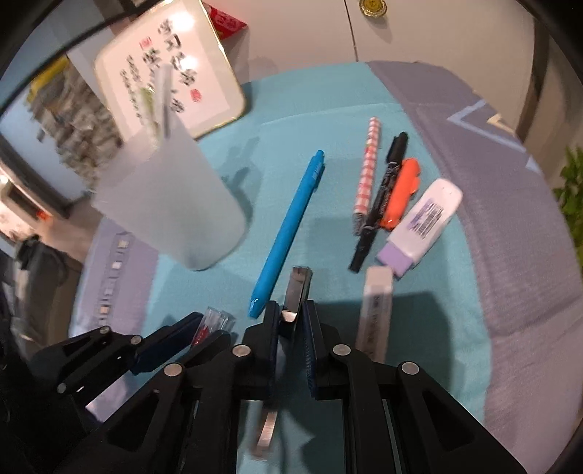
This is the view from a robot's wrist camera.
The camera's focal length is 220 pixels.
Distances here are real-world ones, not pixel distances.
- What's the distance between point (221, 297) and point (332, 195)? Tell me briefly.
- I'd say 10.8 centimetres.
- What's the distance between point (204, 216) and point (435, 107)? Tell me briefly.
- I'd say 26.6 centimetres.
- What's the distance between point (437, 271) and point (135, 187)? Tell me briefly.
- I'd say 17.2 centimetres.
